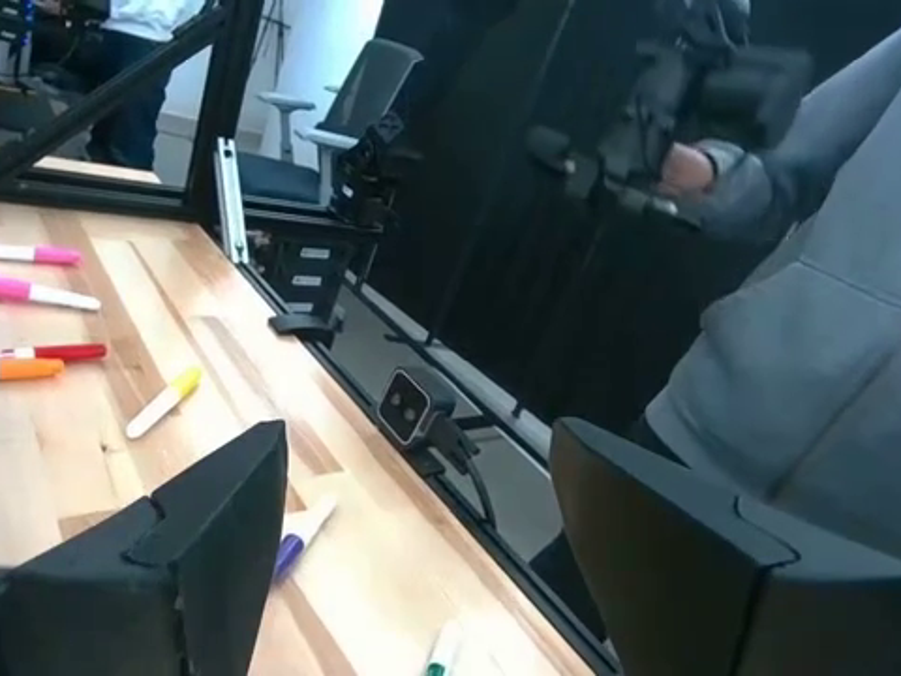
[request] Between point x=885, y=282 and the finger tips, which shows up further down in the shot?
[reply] The finger tips are further down in the shot.
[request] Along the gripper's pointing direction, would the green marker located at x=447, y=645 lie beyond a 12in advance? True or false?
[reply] False.
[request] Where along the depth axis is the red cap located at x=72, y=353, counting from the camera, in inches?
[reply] Estimated at 16.3in.
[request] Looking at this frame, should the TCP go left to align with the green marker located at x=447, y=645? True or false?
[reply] False.
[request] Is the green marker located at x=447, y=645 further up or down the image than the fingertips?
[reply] In the image, the green marker located at x=447, y=645 appears further down.
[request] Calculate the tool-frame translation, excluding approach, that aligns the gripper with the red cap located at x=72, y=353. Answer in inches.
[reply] The sideways and vertical offset from the gripper's axis to the red cap located at x=72, y=353 is 8.4in left and 3.6in down.
